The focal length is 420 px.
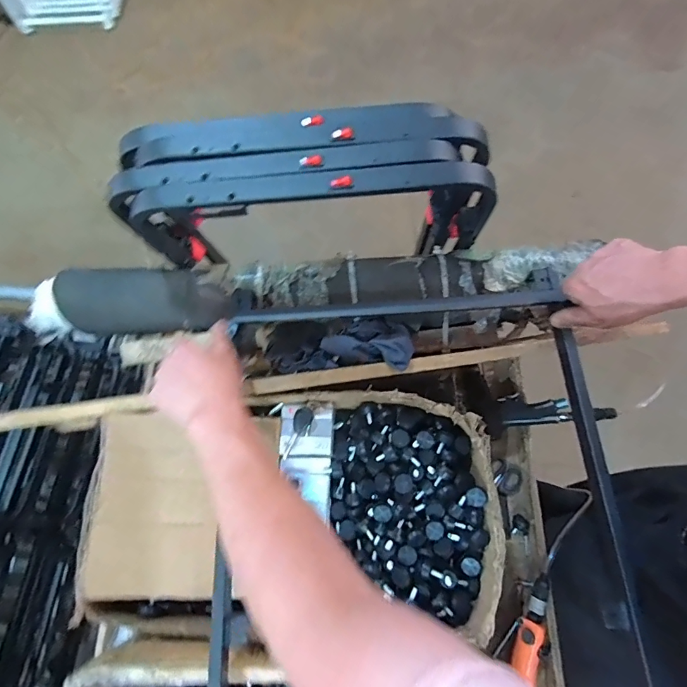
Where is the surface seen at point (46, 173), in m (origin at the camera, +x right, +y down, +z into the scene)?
(-1.232, -0.707, 1.758)

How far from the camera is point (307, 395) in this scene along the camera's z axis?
2.207 feet

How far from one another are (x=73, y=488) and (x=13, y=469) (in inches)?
10.66

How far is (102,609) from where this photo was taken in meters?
0.585

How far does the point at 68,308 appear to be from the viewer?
690mm

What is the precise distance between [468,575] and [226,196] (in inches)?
23.94

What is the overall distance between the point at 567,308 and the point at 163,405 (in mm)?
514

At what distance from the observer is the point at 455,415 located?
0.640m

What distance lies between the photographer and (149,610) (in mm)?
602

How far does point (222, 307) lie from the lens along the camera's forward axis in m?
0.674

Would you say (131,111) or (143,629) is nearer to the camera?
(143,629)

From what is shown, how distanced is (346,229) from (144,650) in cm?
123.6

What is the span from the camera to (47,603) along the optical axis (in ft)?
3.818

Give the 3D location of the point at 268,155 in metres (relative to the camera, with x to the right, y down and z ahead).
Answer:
(-0.093, -0.232, 0.524)

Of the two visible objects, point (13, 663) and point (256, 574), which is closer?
point (256, 574)

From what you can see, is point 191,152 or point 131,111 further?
point 131,111

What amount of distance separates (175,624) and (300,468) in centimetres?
26.8

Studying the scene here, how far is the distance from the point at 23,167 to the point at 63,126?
24.2cm

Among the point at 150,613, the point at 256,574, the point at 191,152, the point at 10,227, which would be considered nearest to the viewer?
the point at 256,574

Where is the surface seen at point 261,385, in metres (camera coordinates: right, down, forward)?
(-0.122, 0.063, 0.630)

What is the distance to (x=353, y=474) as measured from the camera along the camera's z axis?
67.5 centimetres

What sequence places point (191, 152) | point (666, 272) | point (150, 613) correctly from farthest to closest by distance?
1. point (150, 613)
2. point (191, 152)
3. point (666, 272)

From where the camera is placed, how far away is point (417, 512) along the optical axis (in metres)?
0.632
